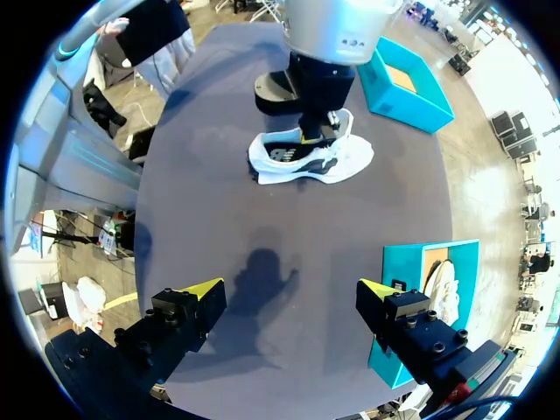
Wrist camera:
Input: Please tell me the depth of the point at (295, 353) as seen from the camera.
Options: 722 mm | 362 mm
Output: 362 mm
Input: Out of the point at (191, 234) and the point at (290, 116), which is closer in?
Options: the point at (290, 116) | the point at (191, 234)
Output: the point at (191, 234)
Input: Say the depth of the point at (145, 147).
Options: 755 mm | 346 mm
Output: 755 mm
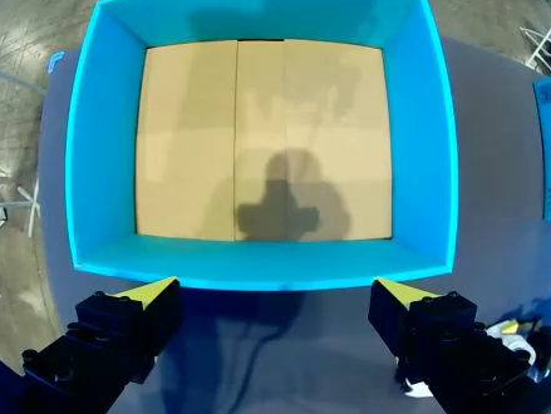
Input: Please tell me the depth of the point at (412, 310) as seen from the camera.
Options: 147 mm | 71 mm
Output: 71 mm
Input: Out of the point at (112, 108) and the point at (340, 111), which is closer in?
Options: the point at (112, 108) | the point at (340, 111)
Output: the point at (112, 108)
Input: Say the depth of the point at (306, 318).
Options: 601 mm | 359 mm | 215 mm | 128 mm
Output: 359 mm
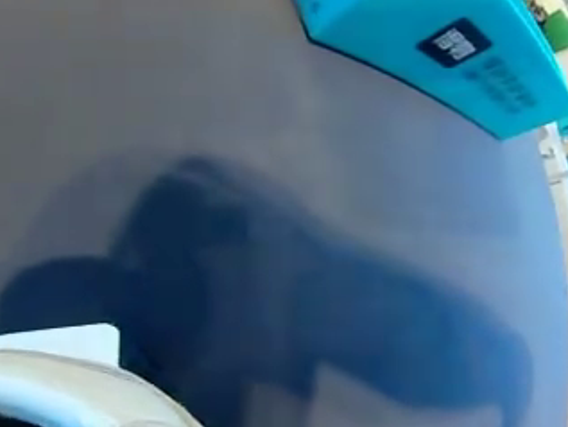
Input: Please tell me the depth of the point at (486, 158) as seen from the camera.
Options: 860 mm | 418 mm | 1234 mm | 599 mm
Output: 418 mm
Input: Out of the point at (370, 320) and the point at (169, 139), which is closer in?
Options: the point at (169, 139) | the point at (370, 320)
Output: the point at (169, 139)
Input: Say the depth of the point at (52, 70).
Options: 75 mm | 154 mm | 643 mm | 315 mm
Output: 154 mm
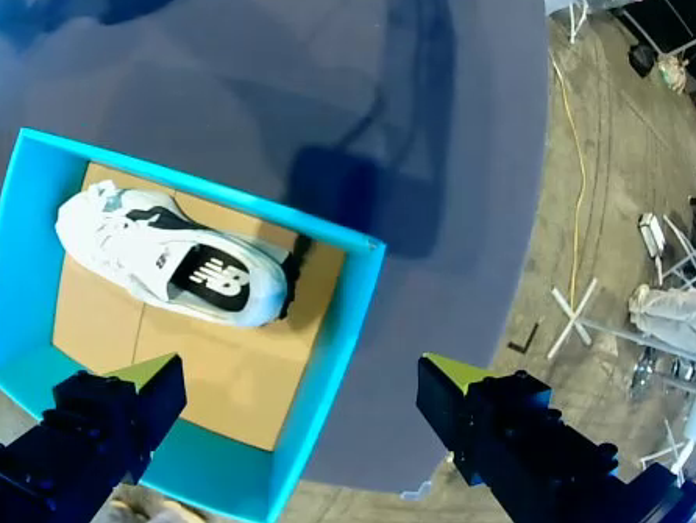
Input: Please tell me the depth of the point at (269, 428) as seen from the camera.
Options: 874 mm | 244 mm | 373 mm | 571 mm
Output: 373 mm
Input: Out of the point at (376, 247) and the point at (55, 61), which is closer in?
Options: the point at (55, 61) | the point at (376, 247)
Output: the point at (376, 247)
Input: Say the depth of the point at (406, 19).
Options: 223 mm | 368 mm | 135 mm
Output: 368 mm
